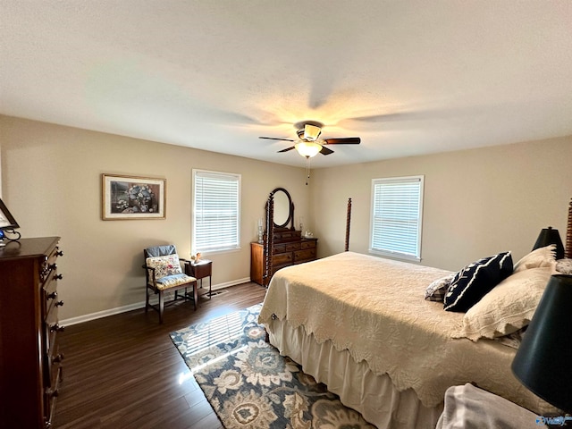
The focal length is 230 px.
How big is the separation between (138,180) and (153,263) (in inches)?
47.3

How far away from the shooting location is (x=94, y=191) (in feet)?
9.94

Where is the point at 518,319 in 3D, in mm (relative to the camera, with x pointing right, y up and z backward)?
(1208, -545, -1201)

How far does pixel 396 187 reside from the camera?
14.3ft

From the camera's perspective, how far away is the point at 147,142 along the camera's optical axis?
3.40 metres

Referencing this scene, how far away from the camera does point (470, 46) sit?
1.31 m

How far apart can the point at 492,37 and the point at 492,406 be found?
180 centimetres

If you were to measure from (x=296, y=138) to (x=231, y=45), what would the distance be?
187 cm

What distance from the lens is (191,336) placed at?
9.02ft

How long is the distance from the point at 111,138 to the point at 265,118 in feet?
7.35

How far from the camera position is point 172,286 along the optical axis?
309cm

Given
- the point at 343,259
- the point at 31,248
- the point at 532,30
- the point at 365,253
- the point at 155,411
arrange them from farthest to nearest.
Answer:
the point at 365,253 > the point at 343,259 > the point at 155,411 > the point at 31,248 > the point at 532,30

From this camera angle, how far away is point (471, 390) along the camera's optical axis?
1.12 m

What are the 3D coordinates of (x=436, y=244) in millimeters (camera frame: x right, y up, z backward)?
(2524, -502, -3881)

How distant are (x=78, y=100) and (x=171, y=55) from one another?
52.3 inches

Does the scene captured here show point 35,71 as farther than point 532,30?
Yes

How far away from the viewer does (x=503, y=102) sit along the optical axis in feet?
6.43

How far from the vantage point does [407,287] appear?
219 centimetres

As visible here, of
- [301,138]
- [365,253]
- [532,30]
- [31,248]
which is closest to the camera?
[532,30]

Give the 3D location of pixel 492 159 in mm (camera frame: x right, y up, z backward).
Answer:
(2950, 784, -3301)

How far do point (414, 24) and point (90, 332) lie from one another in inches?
163

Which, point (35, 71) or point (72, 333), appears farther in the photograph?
point (72, 333)

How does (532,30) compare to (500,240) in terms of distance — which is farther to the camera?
(500,240)
